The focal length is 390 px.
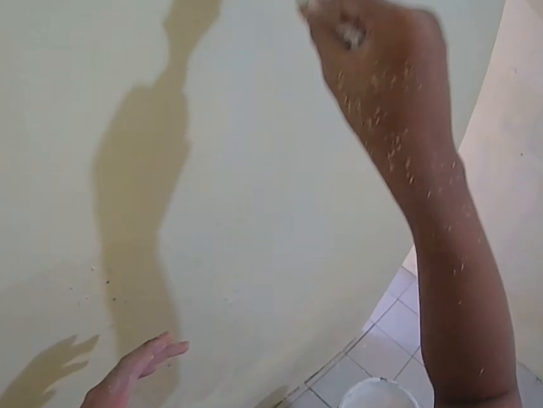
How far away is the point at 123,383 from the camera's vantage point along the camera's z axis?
0.270 metres

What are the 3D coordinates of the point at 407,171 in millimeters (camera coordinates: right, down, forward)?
(79, -18, 213)

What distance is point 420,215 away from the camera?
22.4cm

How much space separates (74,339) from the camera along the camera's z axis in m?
0.402

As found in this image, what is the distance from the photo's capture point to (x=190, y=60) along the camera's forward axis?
309 millimetres

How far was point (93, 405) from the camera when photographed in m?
0.265

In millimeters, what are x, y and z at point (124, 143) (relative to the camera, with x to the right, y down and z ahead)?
(-121, -51, 307)

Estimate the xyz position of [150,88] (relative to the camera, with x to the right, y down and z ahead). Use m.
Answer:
(-0.096, -0.094, 0.296)

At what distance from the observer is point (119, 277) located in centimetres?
39.4

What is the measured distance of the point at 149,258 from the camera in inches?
16.33

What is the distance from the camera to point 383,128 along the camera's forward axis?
0.208 meters

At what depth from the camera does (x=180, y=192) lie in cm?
39.8
